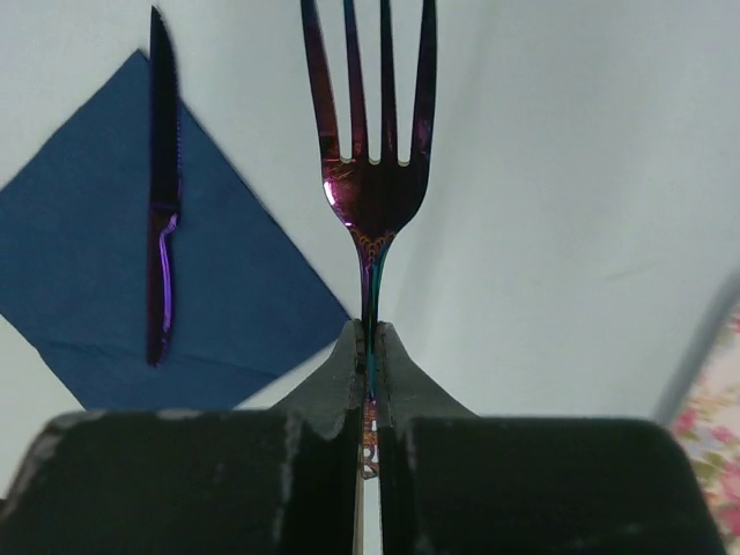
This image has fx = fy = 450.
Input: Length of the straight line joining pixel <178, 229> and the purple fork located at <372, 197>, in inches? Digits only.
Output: 8.0
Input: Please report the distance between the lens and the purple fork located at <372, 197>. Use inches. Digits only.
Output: 4.6
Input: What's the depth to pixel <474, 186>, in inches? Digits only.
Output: 10.0
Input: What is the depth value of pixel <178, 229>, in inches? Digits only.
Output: 11.0
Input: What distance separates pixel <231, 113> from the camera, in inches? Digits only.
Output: 10.1
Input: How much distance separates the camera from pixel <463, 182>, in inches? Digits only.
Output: 10.0
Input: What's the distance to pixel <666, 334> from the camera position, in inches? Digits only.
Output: 10.6
